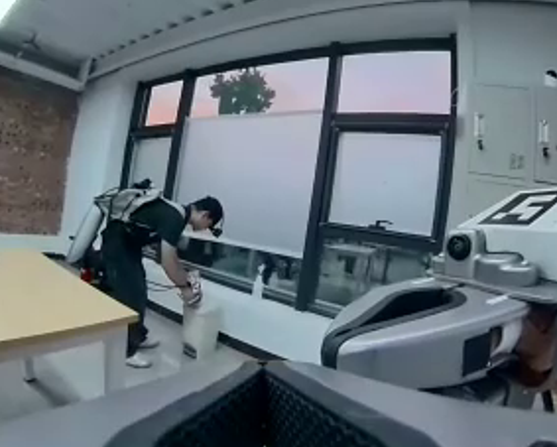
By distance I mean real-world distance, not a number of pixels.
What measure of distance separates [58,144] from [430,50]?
15.378ft

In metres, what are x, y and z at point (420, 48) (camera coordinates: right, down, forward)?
(1.139, -1.386, 2.051)

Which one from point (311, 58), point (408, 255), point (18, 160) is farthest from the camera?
point (18, 160)

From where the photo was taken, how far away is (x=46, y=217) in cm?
361.5

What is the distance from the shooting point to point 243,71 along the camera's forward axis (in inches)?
111.50

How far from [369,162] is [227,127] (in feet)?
4.785

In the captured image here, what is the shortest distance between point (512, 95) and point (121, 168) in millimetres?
4017

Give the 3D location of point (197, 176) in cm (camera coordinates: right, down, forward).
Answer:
(-84.4, -49.8, 302.1)

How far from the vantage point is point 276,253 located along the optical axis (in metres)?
2.559

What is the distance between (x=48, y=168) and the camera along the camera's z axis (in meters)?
3.550

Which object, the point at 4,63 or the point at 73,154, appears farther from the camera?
the point at 73,154

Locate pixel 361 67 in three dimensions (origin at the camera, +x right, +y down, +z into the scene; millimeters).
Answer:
(700, -1298, 2282)

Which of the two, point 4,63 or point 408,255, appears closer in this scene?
point 408,255

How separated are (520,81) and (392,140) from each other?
0.980m

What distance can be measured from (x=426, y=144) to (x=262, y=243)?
156.5 centimetres

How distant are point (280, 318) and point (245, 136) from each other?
1.687 m

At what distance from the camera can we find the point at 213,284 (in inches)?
107.70

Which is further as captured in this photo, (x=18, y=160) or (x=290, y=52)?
(x=18, y=160)

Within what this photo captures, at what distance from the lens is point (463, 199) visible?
4.171 ft

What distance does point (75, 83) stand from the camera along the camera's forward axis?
11.194 ft

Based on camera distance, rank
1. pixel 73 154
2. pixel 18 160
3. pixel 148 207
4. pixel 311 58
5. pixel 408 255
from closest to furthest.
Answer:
pixel 148 207 → pixel 408 255 → pixel 311 58 → pixel 18 160 → pixel 73 154

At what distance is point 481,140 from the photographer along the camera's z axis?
1241 mm

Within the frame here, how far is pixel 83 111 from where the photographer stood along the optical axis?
373.9cm
